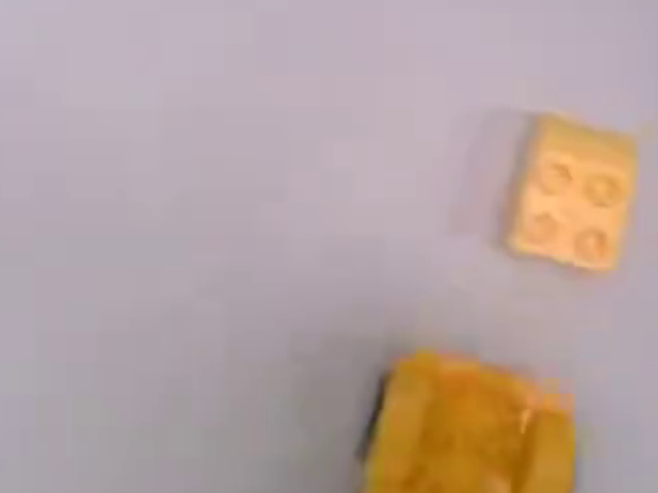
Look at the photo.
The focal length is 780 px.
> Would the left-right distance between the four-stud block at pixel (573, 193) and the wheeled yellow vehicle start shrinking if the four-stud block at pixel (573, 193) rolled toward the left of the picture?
Yes.
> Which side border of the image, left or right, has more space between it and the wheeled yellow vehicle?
Left.
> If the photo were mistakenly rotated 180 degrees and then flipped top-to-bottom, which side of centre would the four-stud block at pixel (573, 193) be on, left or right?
Left.
